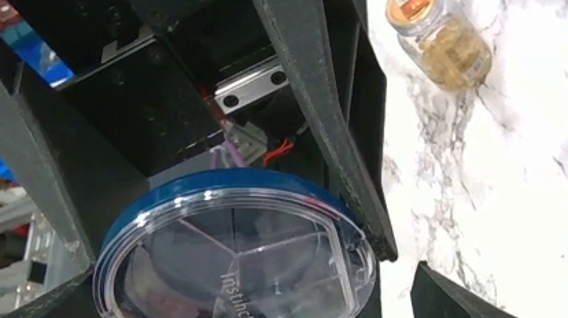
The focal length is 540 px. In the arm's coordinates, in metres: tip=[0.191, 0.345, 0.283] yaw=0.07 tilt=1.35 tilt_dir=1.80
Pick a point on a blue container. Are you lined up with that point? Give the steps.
Blue container: at (233, 267)
Spot straight below the gripper: (258, 283)
Error right in the image ≈ -0.001 m
Error up in the image ≈ 0.003 m
Image right, in the arm's axes = (cos(yaw), sin(yaw)) = (cos(0.07), sin(0.07)) = (0.998, 0.070)
Image up, in the arm's axes = (-sin(yaw), cos(yaw)) = (-0.070, 0.998)
Move = error right × image right + error up × image up = -0.001 × (0.998, 0.070) + 0.003 × (-0.070, 0.998) = (-0.001, 0.003) m
New position = tip + move = (0.191, 0.345) + (-0.001, 0.003) = (0.190, 0.348) m
Distance to move = √((-0.001)² + 0.003²) = 0.003 m
Lined up (within 0.02 m)? 0.003 < 0.02, so yes
